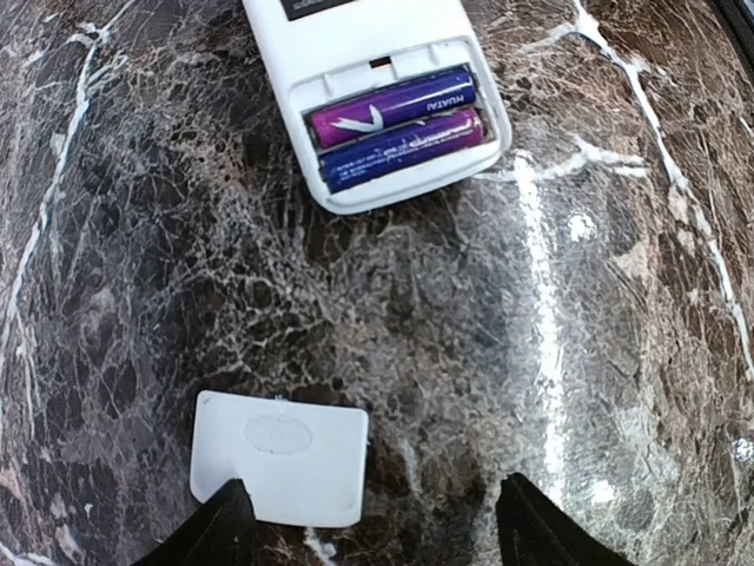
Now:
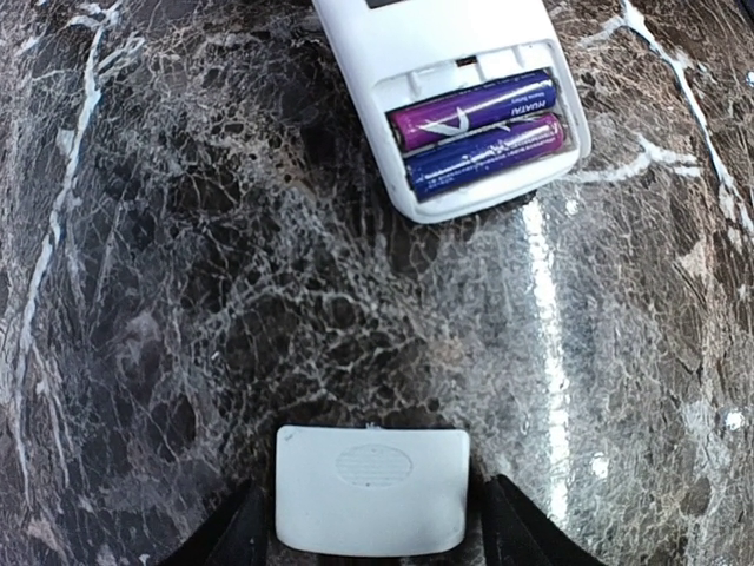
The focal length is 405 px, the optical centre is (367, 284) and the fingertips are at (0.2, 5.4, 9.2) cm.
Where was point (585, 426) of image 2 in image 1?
[496, 421]
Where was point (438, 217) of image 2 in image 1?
[350, 208]
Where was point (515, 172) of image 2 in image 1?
[428, 165]
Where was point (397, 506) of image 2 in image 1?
[296, 474]
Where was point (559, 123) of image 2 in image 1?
[478, 116]
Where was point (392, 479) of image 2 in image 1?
[293, 449]
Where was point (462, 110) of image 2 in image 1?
[375, 107]
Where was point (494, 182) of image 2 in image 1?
[406, 174]
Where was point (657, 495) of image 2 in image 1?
[586, 504]
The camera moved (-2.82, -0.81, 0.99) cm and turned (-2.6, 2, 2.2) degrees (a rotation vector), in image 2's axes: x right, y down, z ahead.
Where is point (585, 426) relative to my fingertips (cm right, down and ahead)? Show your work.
In image 1: (496, 421)
Lens distortion: too large to triangulate
Depth by eye ~ 9.9 cm
Right of the camera ~ 6.2 cm
Down from the camera ~ 4.1 cm
From the fingertips = (right, down, depth) - fingertips = (6.2, 4.1, 9.9) - (0.2, 5.4, 9.2) = (6.0, -1.3, 0.7) cm
Would the fingertips close on that exact spot? no
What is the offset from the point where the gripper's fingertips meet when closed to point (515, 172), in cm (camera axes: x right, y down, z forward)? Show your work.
In image 1: (428, 165)
Lens distortion: too large to triangulate
Depth by eye ~ 9.0 cm
Right of the camera ~ 3.5 cm
Down from the camera ~ -2.7 cm
From the fingertips = (right, down, depth) - fingertips = (3.5, -2.7, 9.0) - (0.2, 5.4, 9.2) = (3.3, -8.1, -0.2) cm
Would the fingertips close on that exact spot? no
